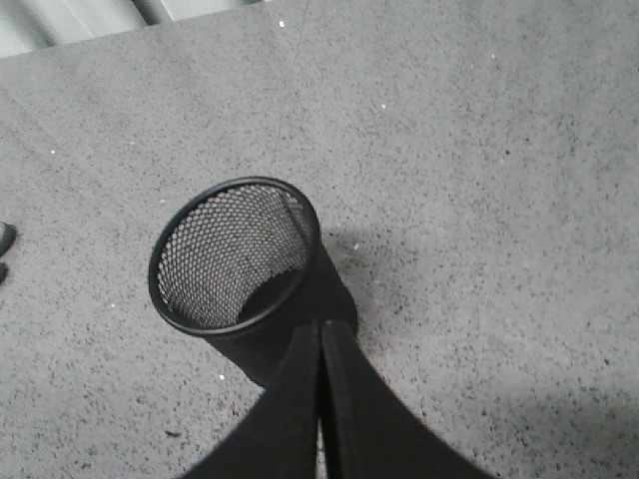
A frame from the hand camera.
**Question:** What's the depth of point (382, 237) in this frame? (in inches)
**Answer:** About 12.9 in from the camera.

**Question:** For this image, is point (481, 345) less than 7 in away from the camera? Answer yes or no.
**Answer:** no

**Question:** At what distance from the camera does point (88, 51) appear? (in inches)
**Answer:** Around 23.5 in.

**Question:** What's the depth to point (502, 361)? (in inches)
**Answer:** I'd estimate 10.3 in.

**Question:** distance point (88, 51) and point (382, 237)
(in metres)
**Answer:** Estimated: 0.475 m.

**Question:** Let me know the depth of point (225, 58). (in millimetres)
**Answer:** It's roughly 504 mm from the lens.

